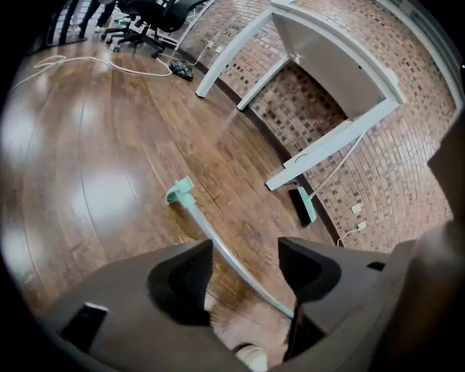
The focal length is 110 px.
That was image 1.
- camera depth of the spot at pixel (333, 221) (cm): 84.7
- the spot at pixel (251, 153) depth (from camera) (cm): 59.1
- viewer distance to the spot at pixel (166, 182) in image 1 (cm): 23.2
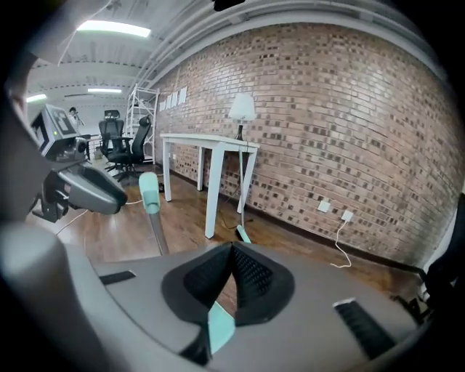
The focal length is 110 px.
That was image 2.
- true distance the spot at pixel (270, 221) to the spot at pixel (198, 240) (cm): 73.1
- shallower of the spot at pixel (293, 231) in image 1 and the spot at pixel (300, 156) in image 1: spot at pixel (293, 231) in image 1
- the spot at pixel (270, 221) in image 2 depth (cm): 107.1
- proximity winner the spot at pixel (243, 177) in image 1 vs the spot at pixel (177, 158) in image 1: spot at pixel (177, 158) in image 1
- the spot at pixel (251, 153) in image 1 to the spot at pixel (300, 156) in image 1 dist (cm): 47.8
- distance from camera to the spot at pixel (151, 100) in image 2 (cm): 203.1
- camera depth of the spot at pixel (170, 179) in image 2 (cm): 168.7
